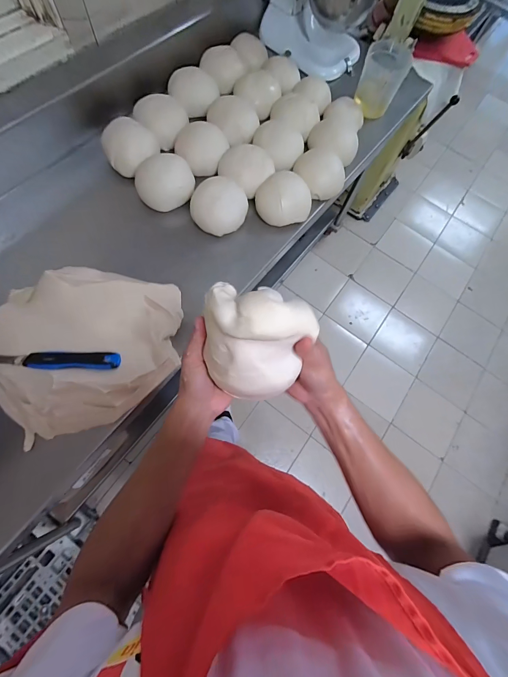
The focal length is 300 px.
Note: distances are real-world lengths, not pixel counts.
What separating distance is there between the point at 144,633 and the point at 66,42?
1.097 meters

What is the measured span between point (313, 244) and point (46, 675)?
1796 mm

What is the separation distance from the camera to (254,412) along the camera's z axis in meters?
1.451

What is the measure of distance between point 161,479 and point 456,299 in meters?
1.976

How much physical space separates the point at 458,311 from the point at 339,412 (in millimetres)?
1778

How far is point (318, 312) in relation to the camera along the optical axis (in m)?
1.664

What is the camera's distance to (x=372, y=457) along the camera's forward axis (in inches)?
14.78

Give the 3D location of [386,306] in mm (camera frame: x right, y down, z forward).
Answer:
(774, -189, 1727)

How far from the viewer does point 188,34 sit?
0.909 meters

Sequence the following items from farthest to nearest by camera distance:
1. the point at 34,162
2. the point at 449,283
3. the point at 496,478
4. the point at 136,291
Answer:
the point at 449,283, the point at 496,478, the point at 34,162, the point at 136,291

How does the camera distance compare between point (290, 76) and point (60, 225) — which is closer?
point (60, 225)

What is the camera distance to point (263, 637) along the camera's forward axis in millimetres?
182

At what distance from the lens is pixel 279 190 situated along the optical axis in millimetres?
767

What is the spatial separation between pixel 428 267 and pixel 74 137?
1870 millimetres

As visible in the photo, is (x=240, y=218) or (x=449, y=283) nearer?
(x=240, y=218)

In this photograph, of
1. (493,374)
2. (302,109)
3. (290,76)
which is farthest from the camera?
(493,374)

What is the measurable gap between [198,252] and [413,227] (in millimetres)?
1796

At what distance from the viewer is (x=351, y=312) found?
166.7cm

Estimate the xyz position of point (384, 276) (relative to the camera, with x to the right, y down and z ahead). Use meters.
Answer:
(0.788, -0.377, 1.787)

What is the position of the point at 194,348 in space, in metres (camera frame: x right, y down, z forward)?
(-0.072, 0.012, 0.356)

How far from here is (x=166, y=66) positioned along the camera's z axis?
2.970ft

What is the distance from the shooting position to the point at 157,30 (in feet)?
2.777

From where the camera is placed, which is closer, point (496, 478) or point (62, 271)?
point (62, 271)
